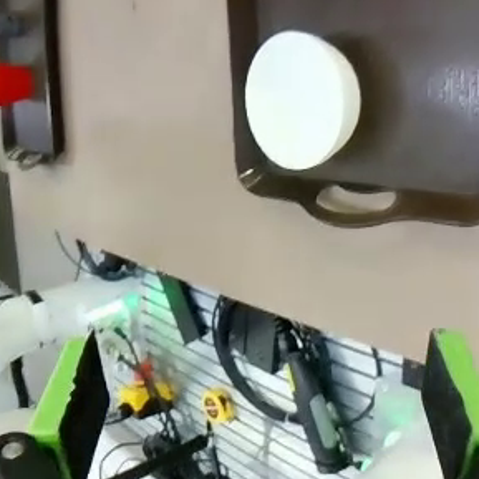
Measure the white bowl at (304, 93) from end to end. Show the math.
Physical span: about 11.0 cm
Edges: (303, 32), (303, 169)
Span in pixels = 169 - 32 = 137 px
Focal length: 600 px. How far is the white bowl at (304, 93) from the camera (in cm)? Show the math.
Distance from the camera = focal length * physical span / span in pixels = 600 * 11.0 / 137 = 48.2 cm
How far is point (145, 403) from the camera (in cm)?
108.6
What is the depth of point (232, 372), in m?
0.93
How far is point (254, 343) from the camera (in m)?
0.88
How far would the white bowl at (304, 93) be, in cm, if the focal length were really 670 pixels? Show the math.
Distance from the camera = focal length * physical span / span in pixels = 670 * 11.0 / 137 = 53.8 cm
